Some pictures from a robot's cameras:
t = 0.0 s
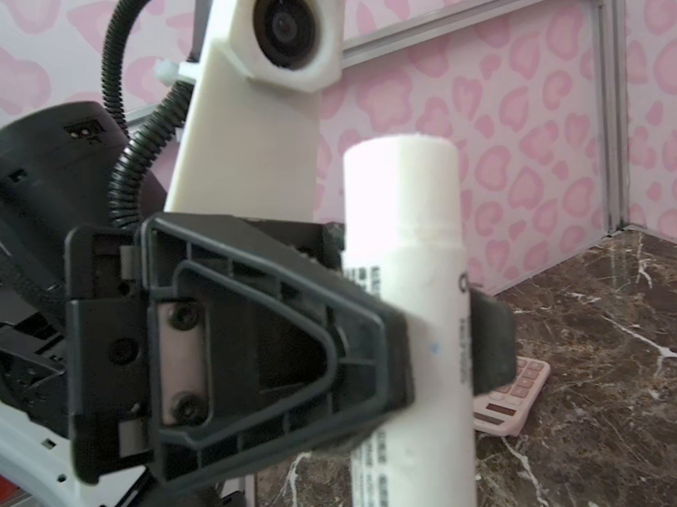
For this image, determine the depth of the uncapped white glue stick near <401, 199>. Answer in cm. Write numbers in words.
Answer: eight centimetres
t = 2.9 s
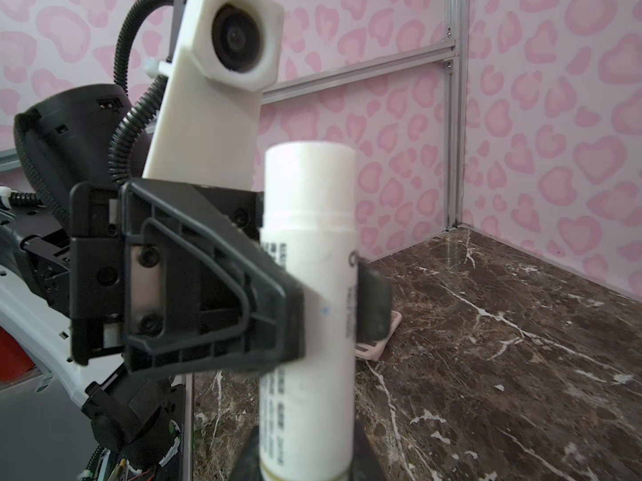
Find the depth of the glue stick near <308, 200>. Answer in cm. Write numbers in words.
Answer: seven centimetres
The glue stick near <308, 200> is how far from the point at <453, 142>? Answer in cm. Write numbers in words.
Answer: eighty centimetres
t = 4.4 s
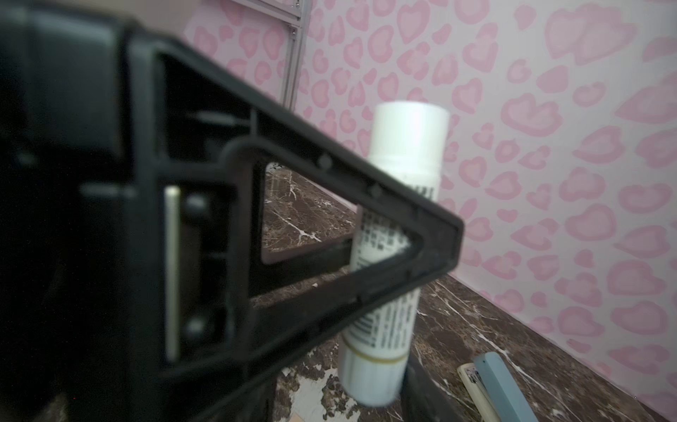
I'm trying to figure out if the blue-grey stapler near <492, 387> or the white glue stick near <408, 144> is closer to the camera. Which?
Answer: the white glue stick
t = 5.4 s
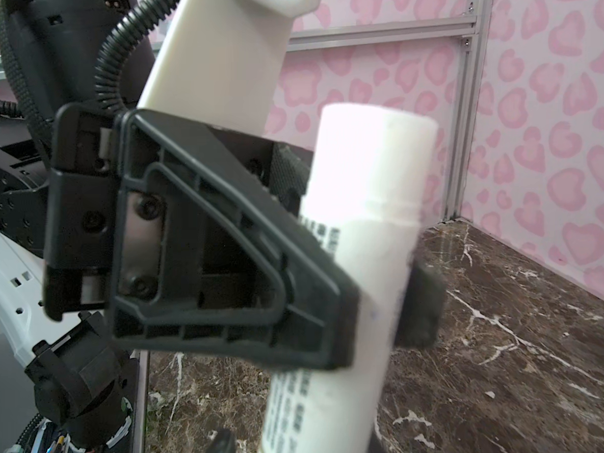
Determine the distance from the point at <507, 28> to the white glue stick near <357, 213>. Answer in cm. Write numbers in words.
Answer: eighty centimetres
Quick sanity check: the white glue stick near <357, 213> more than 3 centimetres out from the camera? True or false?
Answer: true
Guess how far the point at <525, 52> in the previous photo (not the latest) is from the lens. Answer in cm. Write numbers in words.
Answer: forty-five centimetres
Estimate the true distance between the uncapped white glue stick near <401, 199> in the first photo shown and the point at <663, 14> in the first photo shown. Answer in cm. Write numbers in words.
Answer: seventy-three centimetres
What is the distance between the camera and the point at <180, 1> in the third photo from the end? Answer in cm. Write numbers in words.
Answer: twelve centimetres
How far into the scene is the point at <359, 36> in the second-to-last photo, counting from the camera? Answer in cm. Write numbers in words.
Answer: sixty centimetres
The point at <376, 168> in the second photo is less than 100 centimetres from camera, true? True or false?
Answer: true
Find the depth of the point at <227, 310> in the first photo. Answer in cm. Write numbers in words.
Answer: eleven centimetres
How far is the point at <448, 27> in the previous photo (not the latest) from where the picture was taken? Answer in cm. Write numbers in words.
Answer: fifty centimetres
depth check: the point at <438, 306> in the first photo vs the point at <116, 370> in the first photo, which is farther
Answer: the point at <116, 370> in the first photo
